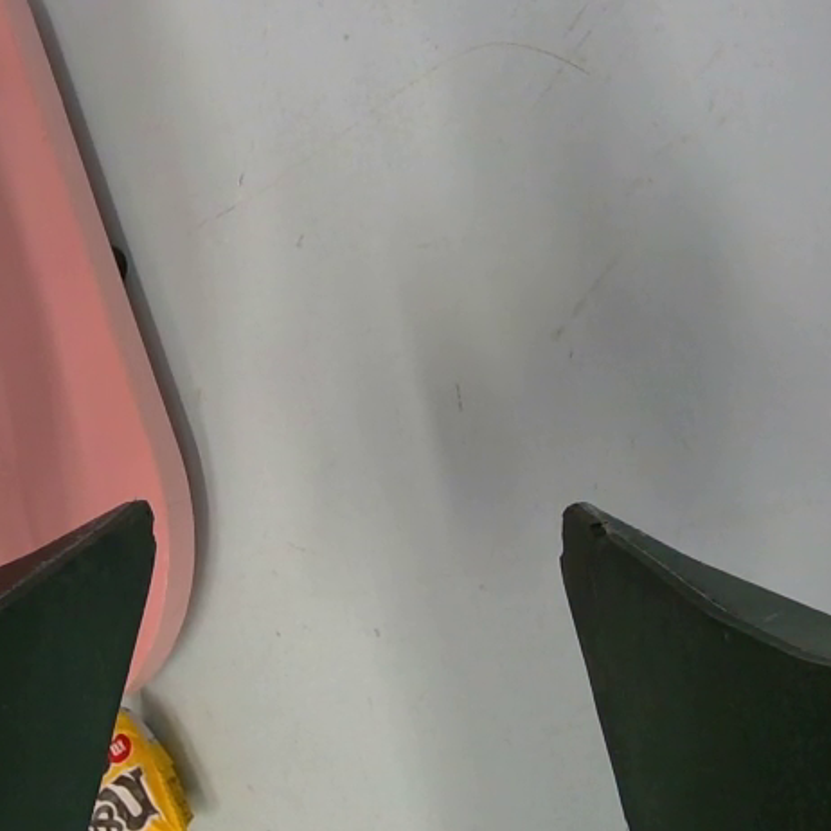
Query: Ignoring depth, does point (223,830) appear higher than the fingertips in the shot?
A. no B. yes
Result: A. no
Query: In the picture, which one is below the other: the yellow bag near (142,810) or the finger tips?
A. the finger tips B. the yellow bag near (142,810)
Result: B. the yellow bag near (142,810)
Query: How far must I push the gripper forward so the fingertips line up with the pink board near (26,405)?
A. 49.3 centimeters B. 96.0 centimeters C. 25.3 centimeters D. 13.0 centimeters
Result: D. 13.0 centimeters
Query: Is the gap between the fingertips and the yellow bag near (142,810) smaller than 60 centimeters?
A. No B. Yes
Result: B. Yes
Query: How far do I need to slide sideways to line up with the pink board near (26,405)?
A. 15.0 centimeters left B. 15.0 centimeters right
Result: A. 15.0 centimeters left
